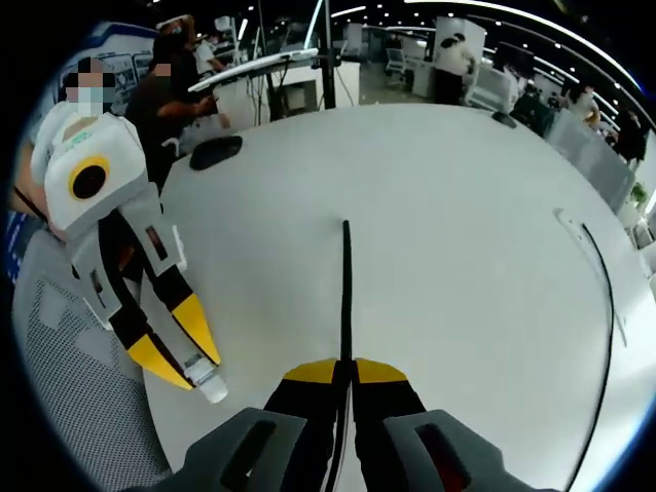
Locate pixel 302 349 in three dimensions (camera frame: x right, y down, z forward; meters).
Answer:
(-0.018, 0.072, 0.140)

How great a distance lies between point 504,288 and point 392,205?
0.469 feet

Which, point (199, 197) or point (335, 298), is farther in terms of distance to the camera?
point (199, 197)

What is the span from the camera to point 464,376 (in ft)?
0.373

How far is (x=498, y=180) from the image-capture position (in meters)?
0.252

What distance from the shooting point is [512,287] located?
0.493 ft

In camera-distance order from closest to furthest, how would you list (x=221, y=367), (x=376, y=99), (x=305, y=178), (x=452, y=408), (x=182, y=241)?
1. (x=452, y=408)
2. (x=221, y=367)
3. (x=182, y=241)
4. (x=305, y=178)
5. (x=376, y=99)

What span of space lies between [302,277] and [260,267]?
4.0cm

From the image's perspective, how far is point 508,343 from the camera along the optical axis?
120mm

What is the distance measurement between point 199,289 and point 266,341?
0.277 ft

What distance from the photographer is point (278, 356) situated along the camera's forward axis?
137mm

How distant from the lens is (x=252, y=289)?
0.172 metres

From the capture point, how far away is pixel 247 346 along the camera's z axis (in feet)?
0.466

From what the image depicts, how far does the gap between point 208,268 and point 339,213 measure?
142 mm

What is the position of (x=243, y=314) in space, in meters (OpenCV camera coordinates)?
(-0.068, 0.054, 0.158)

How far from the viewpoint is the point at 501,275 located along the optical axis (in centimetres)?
15.9

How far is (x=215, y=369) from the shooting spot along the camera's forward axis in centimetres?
13.0

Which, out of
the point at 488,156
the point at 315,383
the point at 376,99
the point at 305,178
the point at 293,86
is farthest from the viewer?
the point at 376,99

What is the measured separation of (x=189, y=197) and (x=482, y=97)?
8.524ft

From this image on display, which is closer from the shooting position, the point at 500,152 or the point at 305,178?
the point at 305,178

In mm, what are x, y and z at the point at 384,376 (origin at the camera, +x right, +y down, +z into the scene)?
(23, 55, 77)

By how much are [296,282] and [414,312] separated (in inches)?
3.77

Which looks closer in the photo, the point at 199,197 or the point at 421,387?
the point at 421,387
